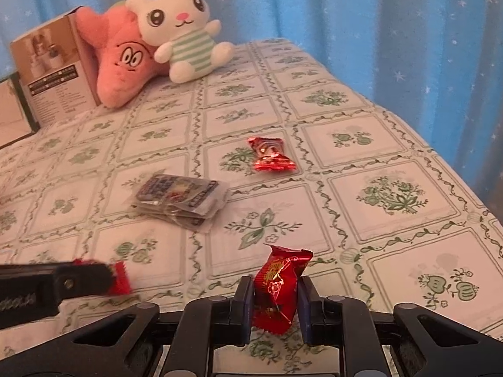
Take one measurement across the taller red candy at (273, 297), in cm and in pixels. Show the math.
Real size ~ 3.8 cm
Edge pixels: (264, 330), (288, 248)
Size in the image = sqrt((288 - 264)**2 + (330 - 248)**2) = 85 px
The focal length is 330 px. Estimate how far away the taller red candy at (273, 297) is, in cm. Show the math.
Depth = focal length * real size / size in the image = 330 * 3.8 / 85 = 14.8 cm
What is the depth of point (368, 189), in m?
0.248
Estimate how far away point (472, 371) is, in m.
0.053
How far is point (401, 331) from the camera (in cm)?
7.9
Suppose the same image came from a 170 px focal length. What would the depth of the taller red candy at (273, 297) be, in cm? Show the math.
Depth = focal length * real size / size in the image = 170 * 3.8 / 85 = 7.6 cm
